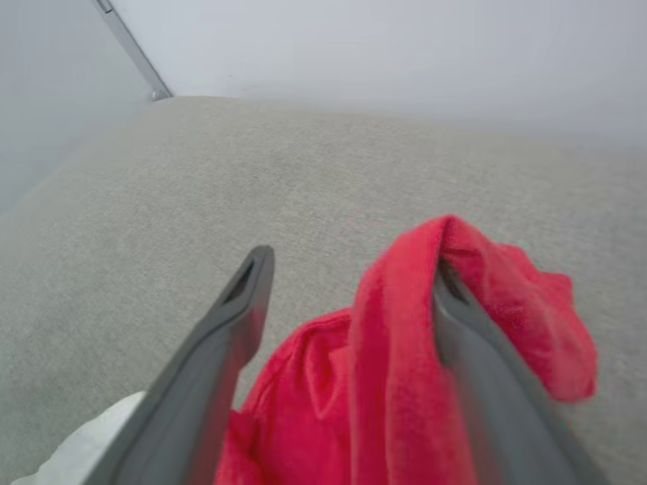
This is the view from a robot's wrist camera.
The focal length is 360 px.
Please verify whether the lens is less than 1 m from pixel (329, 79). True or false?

True

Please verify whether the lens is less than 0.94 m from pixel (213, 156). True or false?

True

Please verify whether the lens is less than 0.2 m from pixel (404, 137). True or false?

False

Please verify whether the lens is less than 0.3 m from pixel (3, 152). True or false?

False

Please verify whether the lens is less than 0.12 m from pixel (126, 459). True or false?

True

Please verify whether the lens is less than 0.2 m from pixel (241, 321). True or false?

True

